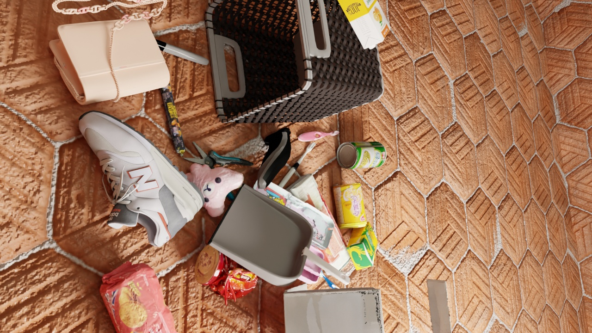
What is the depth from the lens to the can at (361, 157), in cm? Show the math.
Edge pixels: (336, 155), (386, 154)
True size across the view ≈ 12.6 cm
Apparent size = √((386 - 336)² + (155 - 154)²) = 50 px
Focal length ≈ 420 px
Depth = focal length × true size / apparent size = 420 × 12.6 / 50 = 105.8 cm
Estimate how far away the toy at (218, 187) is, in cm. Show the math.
Edge pixels: (191, 164), (231, 191)
True size across the view ≈ 8.7 cm
Apparent size = √((231 - 191)² + (191 - 164)²) = 48 px
Depth = focal length × true size / apparent size = 420 × 8.7 / 48 = 76.1 cm
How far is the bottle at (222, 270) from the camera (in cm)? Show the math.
Edge pixels: (199, 254), (253, 288)
True size across the view ≈ 11.4 cm
Apparent size = √((253 - 199)² + (288 - 254)²) = 64 px
Depth = focal length × true size / apparent size = 420 × 11.4 / 64 = 74.8 cm
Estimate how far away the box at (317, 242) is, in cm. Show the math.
Edge pixels: (269, 184), (316, 280)
True size across the view ≈ 21.6 cm
Apparent size = √((316 - 269)² + (280 - 184)²) = 107 px
Depth = focal length × true size / apparent size = 420 × 21.6 / 107 = 84.8 cm
